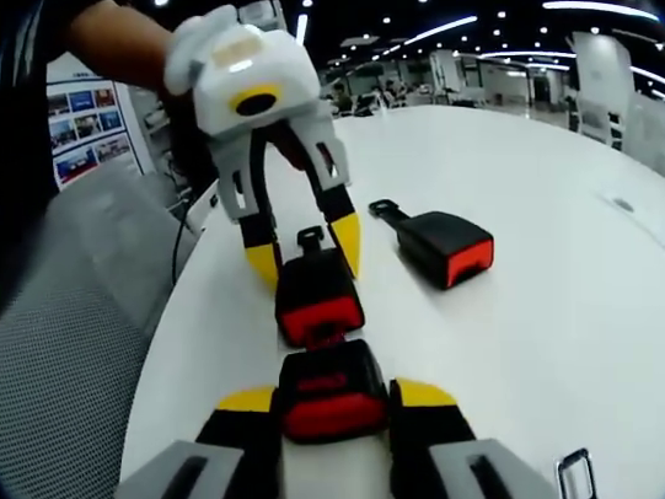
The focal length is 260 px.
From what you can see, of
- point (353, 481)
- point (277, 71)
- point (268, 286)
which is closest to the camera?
point (353, 481)

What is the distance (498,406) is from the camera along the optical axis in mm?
90

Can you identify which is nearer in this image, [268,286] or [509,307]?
[509,307]

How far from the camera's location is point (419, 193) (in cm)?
30.0

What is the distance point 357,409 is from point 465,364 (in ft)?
0.218

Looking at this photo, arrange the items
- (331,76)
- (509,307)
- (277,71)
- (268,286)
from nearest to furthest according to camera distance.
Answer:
(277,71) < (509,307) < (268,286) < (331,76)

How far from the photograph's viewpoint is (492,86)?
159.85 inches

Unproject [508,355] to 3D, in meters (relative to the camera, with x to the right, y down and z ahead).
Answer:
(0.098, 0.056, 0.110)

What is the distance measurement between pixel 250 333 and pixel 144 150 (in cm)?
232.0

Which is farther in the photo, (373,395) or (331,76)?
(331,76)

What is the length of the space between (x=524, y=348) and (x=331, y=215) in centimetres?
15.2

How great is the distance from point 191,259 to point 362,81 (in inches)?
261.65

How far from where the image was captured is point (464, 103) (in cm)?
419.8

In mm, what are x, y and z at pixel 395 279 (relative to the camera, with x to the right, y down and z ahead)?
(46, 22, 185)

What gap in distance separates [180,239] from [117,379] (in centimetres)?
20.2

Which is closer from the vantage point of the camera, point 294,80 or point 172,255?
point 294,80

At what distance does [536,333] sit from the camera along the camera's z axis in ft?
0.373

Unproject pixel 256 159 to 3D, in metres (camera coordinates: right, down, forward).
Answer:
(-0.055, -0.066, 0.175)

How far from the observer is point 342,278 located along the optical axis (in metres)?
0.156

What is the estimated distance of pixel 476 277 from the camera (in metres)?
0.166

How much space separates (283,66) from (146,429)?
234 mm

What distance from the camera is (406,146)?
0.515 meters

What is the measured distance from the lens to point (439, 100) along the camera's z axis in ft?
14.883
